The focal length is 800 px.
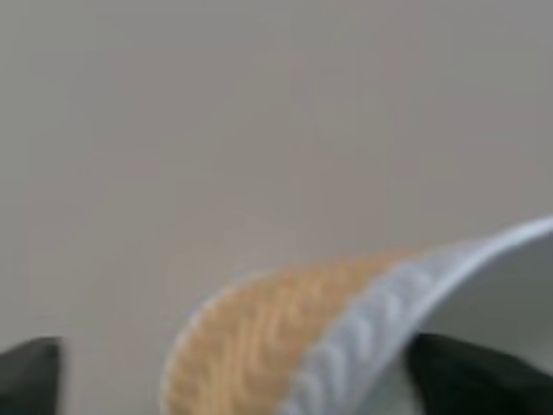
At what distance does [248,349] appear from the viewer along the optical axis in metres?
0.115

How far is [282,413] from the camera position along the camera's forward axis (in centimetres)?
9.3

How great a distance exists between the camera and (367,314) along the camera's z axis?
93 mm

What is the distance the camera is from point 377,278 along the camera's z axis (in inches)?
3.85

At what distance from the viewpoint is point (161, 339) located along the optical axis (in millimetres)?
155

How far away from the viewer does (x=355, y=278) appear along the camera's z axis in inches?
4.04

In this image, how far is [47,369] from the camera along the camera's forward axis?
87 millimetres

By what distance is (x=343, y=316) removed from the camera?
0.095 m

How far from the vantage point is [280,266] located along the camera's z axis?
172 mm
